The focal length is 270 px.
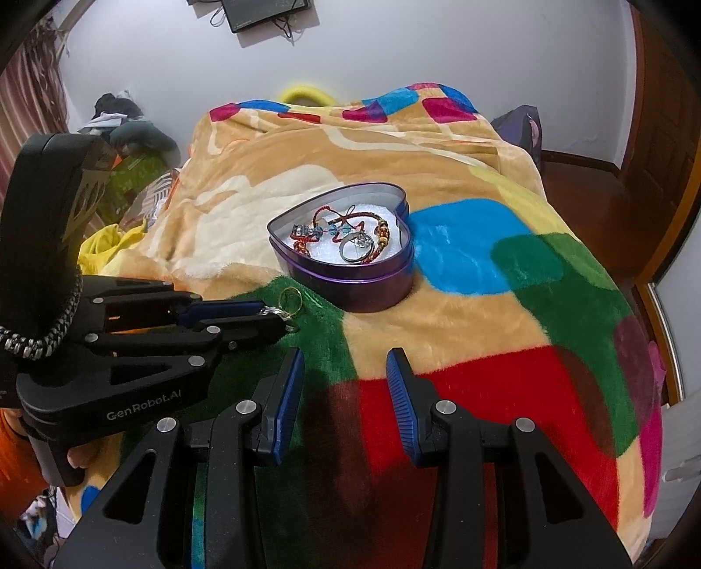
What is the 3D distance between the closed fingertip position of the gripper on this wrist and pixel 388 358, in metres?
0.025

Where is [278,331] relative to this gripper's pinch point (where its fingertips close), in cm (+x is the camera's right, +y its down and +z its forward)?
(-3.8, -1.2, 2.6)

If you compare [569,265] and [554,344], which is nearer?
[554,344]

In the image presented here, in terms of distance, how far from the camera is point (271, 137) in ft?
1.099

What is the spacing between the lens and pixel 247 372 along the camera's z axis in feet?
0.472

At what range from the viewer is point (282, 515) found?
0.086m

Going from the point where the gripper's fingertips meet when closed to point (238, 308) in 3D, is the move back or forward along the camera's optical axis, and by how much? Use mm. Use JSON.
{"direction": "forward", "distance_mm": 28}

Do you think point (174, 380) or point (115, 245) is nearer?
point (174, 380)

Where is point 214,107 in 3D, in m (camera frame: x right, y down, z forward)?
(-0.730, -1.049, 1.173)

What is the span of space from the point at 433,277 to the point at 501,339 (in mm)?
59

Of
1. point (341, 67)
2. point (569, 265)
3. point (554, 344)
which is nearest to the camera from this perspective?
point (554, 344)

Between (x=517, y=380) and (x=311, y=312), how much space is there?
117 mm

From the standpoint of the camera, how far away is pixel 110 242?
0.542 m

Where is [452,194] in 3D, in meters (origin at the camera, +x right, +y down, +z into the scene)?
(0.097, -0.083, 0.212)

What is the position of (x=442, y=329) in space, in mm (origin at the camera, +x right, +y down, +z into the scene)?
(52, 21, 132)

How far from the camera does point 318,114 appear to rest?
616 mm

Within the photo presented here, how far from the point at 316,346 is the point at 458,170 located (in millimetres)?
222

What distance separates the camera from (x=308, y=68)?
1006 mm

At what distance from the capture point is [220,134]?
544 millimetres

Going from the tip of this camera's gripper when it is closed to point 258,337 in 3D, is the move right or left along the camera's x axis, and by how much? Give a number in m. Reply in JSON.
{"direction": "left", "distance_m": 0.046}

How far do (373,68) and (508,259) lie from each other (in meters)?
1.337

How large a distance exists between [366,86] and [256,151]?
44.71 inches

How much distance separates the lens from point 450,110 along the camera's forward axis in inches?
19.33

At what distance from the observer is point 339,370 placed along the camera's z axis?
0.434 ft

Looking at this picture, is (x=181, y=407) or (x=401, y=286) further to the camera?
(x=401, y=286)

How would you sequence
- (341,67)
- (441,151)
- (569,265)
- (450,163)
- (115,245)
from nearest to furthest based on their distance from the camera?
(569,265) < (450,163) < (441,151) < (115,245) < (341,67)

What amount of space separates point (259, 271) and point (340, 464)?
5.39 inches
